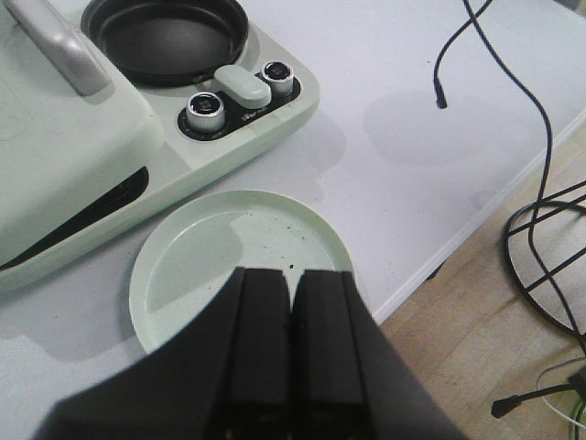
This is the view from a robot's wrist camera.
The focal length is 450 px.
1. In terms of depth, which comes first from the camera: the surface at column 450, row 353 or the green plate at pixel column 201, row 247?
The green plate at pixel column 201, row 247.
2. Find the depth of the surface at column 556, row 226.
Roughly 147.8 cm.
3. Give me the depth of the surface at column 29, row 138.
Roughly 30.7 cm.
4. Less than 60 cm from the camera: is that where the surface at column 192, row 197 is?
Yes.
5. Depth estimate for the surface at column 458, row 415, please.
Roughly 110.4 cm.
6. how about the surface at column 168, row 60, is it farther than 90 cm from the camera
No.
7. The surface at column 450, row 353 from the green plate at pixel column 201, row 247, distance?
Roughly 100.3 cm.
